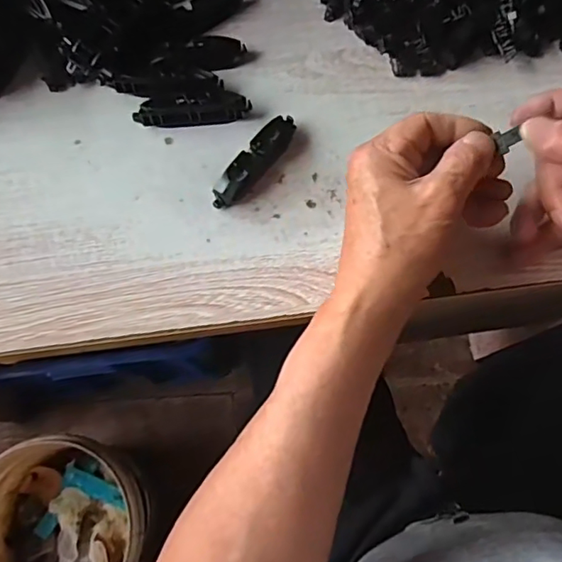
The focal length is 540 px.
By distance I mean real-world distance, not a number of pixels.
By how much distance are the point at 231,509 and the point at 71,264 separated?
186 millimetres

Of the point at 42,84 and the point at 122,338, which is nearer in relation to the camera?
the point at 122,338

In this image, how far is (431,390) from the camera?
1.08 meters

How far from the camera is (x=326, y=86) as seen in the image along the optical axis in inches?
15.62

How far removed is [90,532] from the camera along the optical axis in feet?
3.04

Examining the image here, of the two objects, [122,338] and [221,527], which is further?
[122,338]

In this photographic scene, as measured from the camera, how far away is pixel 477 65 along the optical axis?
0.40 meters

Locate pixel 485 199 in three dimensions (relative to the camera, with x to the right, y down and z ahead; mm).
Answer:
(126, -51, 328)

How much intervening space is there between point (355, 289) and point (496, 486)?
1.970 ft

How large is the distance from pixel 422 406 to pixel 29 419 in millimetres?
748

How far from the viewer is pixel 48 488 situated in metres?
0.97

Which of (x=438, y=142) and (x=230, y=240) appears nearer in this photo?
(x=438, y=142)

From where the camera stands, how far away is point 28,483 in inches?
37.69

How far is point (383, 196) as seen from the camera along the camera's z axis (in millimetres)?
285

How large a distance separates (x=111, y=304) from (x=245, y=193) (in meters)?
0.12

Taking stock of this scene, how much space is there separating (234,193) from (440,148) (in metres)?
0.14

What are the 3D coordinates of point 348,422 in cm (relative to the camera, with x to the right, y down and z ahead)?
(3.8, 8.0, 30.9)

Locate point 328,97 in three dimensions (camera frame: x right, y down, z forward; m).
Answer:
(0.036, -0.137, 0.393)

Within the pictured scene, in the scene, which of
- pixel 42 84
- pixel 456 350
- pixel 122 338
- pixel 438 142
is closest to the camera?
pixel 438 142

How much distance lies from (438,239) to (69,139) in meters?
0.27

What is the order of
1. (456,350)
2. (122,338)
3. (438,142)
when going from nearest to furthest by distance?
(438,142) → (122,338) → (456,350)

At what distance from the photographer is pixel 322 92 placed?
395mm

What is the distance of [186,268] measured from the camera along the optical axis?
359mm
